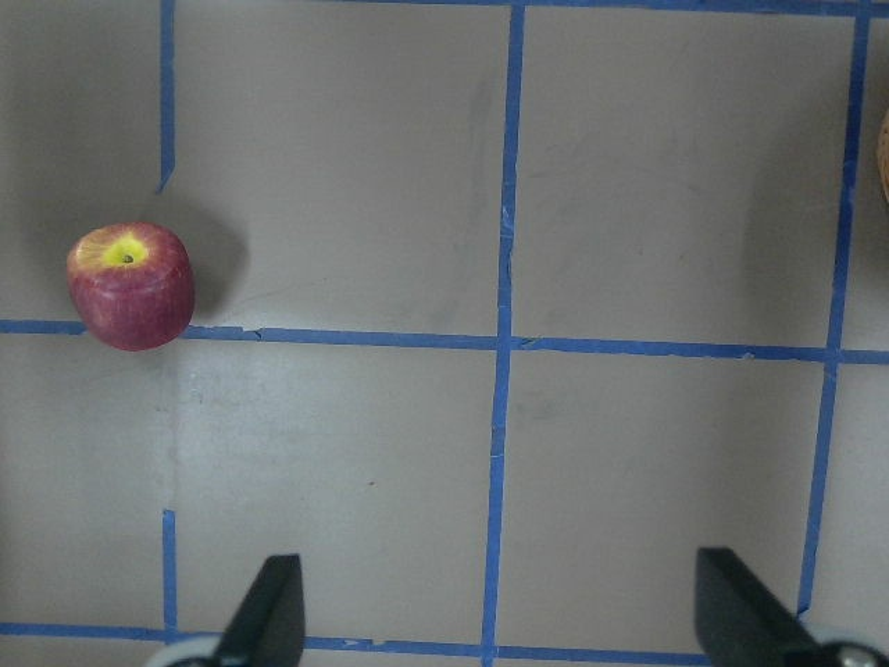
**In the wrist camera image, does the gripper need to move up or down to point straight at the apple at [131, 281]?**
up

**How far does the hand have to reach forward to get level with the apple at [131, 281]?**
25.3 centimeters

**Am I to the right of the apple at [131, 281], meaning I should slide left?**
yep

